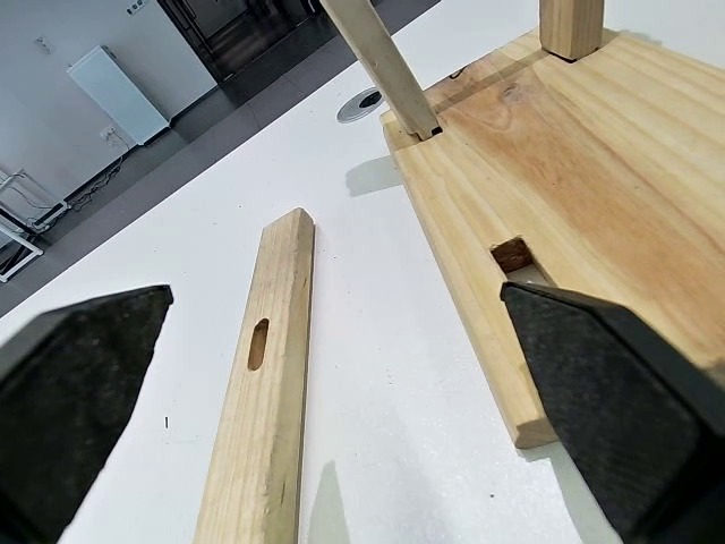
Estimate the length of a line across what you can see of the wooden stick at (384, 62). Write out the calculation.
Actual size ≈ 2.0 cm
Opposite edges: (369, 73), (400, 53)
Apparent size = √((400 − 369)² + (73 − 53)²) = 37 px
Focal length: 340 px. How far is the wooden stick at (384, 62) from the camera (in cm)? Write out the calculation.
Distance = focal length × actual size ÷ apparent size = 340 × 2.0 ÷ 37 = 18.4 cm
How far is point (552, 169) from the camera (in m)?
0.163
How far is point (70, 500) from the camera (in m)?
0.060
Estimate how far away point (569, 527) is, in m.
0.101
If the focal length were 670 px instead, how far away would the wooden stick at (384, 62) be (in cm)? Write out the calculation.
Distance = focal length × actual size ÷ apparent size = 670 × 2.0 ÷ 37 = 36.2 cm
